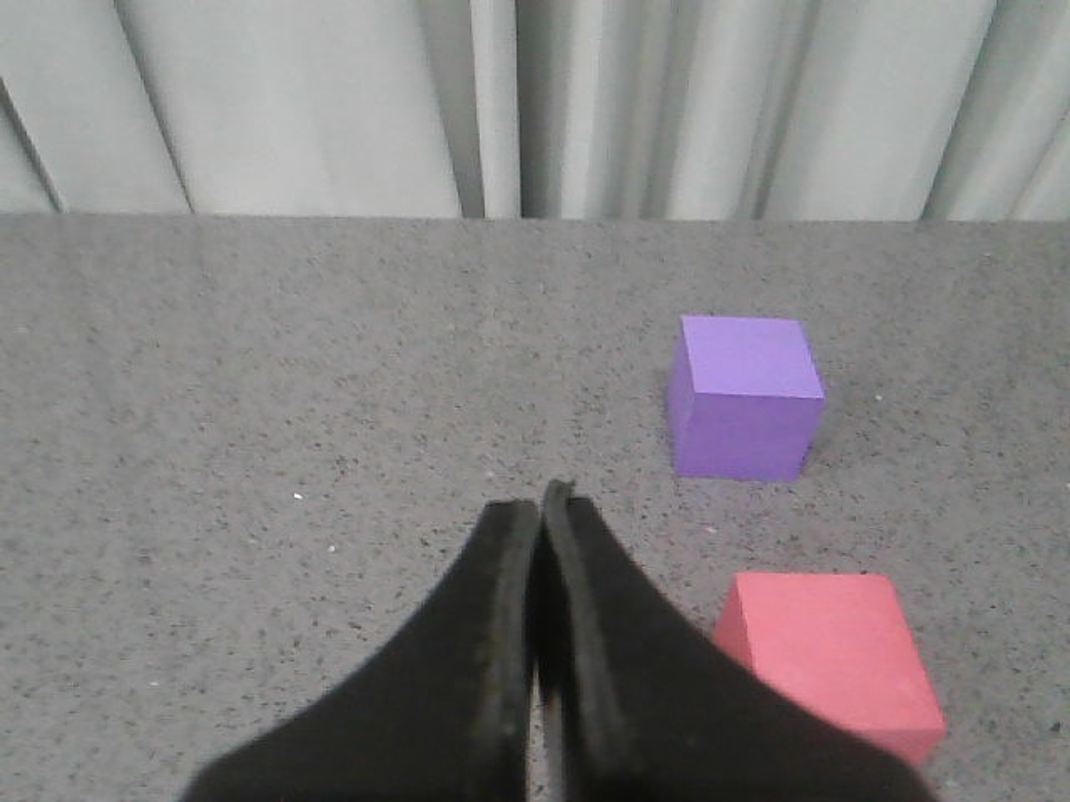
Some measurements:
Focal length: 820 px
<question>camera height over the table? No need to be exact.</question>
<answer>12 inches</answer>
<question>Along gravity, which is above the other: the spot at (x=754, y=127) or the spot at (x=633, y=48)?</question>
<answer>the spot at (x=633, y=48)</answer>
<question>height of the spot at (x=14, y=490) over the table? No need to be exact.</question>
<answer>0 inches</answer>
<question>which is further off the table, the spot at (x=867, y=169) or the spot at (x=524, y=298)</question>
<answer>the spot at (x=867, y=169)</answer>
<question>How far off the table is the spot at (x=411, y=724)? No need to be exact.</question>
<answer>10 inches</answer>
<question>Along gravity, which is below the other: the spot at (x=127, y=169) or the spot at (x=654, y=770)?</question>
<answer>the spot at (x=127, y=169)</answer>
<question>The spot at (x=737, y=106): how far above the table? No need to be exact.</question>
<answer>3 inches</answer>
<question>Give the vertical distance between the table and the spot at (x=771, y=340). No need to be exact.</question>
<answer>2 inches</answer>
